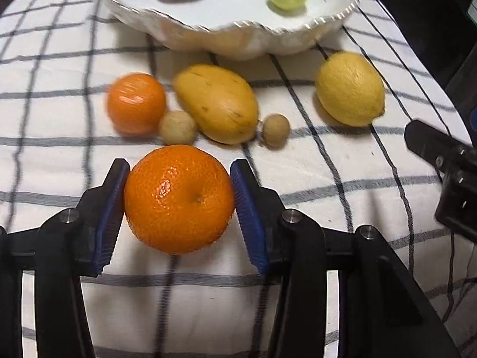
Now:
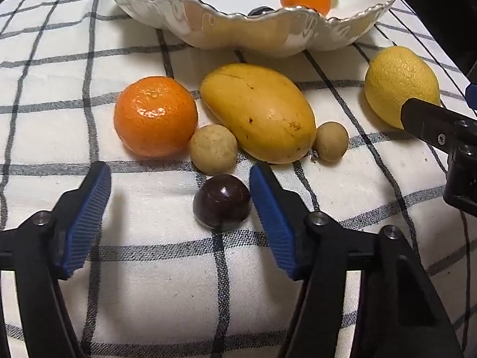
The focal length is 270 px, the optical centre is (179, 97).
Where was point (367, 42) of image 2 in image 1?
[332, 46]
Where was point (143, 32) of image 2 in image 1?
[135, 35]
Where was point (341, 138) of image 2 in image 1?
[282, 127]
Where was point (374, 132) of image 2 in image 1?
[322, 126]
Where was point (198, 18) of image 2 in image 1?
[169, 30]
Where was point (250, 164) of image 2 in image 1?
[206, 143]
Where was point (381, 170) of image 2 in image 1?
[323, 158]
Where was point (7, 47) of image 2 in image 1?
[20, 43]
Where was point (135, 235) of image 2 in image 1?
hidden
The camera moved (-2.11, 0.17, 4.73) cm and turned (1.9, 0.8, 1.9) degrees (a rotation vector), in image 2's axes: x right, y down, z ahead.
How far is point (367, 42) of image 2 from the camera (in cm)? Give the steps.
Match in image 1: (332, 46)
Lens distortion: too large to triangulate
Depth ≈ 21.4 cm
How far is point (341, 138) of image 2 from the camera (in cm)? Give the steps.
Match in image 1: (282, 127)
Lens distortion: too large to triangulate
Depth ≈ 13.0 cm
